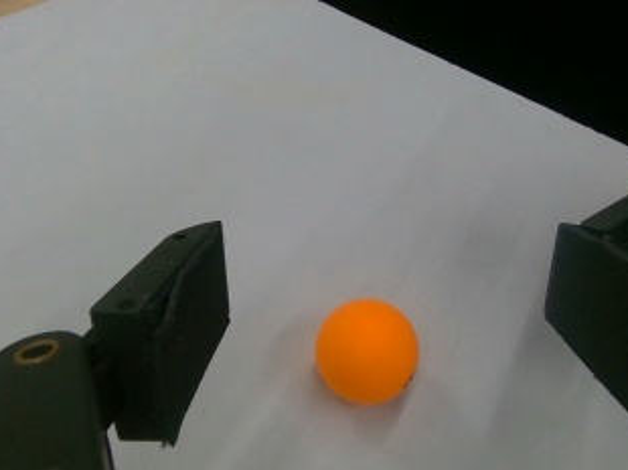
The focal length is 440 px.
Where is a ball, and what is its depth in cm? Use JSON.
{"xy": [367, 351], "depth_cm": 15.6}
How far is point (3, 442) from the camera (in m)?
0.05
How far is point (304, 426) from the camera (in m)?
0.17
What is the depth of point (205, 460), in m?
0.16
